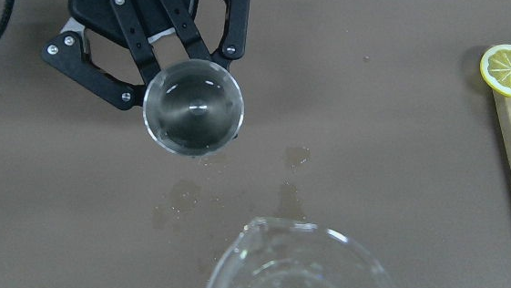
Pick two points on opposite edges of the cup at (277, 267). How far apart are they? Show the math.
True span ≈ 14.7 cm
Endpoints: (216, 267), (381, 267)
Span in the image = 381 − 216 = 165 px
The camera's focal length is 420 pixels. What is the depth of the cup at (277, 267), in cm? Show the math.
Depth = focal length × true span ÷ span in the image = 420 × 14.7 ÷ 165 = 37.4 cm
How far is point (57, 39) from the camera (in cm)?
23.6
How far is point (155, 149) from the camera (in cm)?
40.4
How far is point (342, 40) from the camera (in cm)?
45.4
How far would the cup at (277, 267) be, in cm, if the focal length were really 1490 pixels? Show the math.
Depth = focal length × true span ÷ span in the image = 1490 × 14.7 ÷ 165 = 132.7 cm
